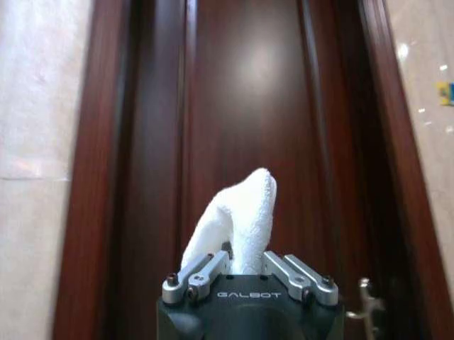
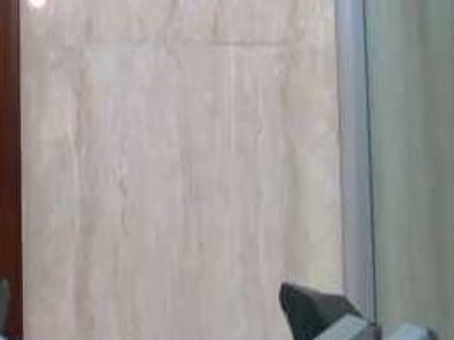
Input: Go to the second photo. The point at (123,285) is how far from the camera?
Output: Approximately 870 millimetres
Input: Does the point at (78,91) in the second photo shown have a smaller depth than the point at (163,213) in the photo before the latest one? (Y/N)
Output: N
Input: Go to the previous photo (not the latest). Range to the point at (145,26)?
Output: Approximately 703 millimetres
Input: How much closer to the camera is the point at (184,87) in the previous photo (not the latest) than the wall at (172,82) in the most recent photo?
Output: 214 millimetres
